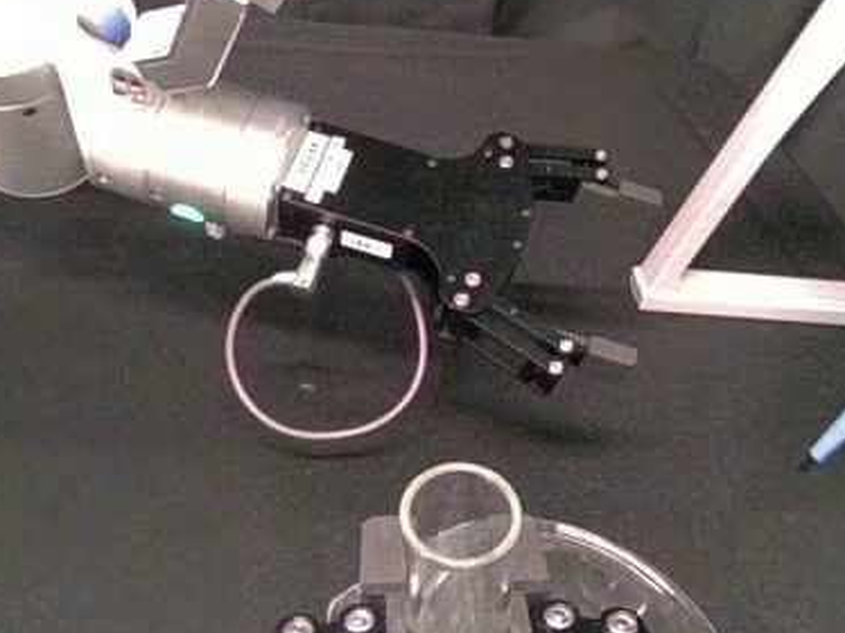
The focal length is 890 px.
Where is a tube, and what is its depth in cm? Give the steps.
Location: (462, 518)
Edges: (407, 594), (509, 594)
Span in the image = 509 − 407 = 102 px
Real span ≈ 1.6 cm
Distance from the camera = focal length × real span / span in the image = 890 × 1.6 / 102 = 14.0 cm
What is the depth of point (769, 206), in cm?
60.0
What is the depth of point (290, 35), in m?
0.737
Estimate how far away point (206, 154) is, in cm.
34.3
